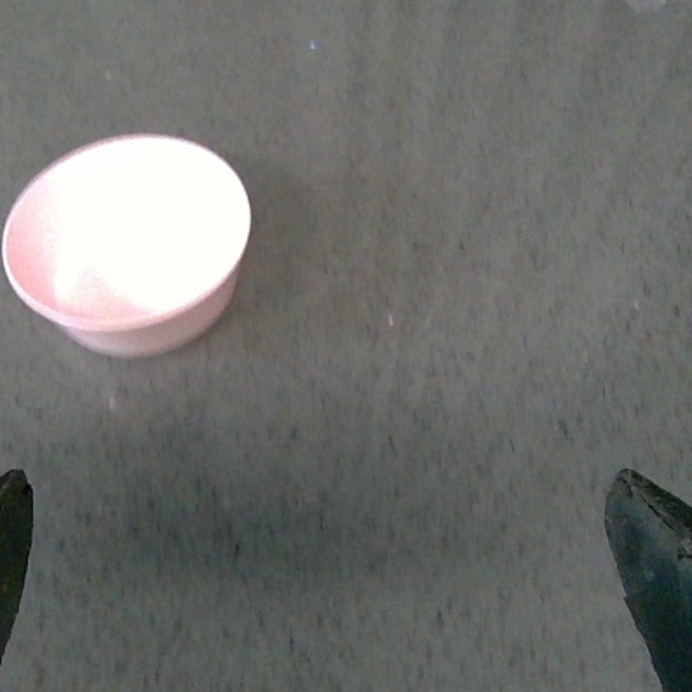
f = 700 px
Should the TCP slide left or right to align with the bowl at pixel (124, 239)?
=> Left.
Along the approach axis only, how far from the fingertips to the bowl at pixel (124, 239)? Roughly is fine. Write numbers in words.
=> Two hundred eighty-eight millimetres.
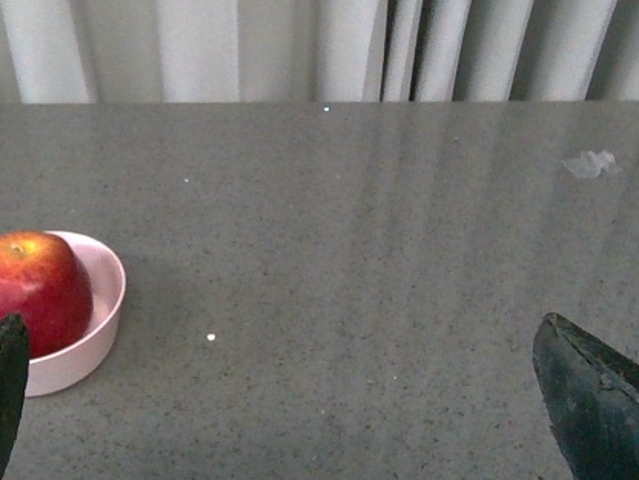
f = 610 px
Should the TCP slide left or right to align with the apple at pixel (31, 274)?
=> Left.
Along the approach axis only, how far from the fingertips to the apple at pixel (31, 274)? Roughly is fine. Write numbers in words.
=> Two hundred eleven millimetres.
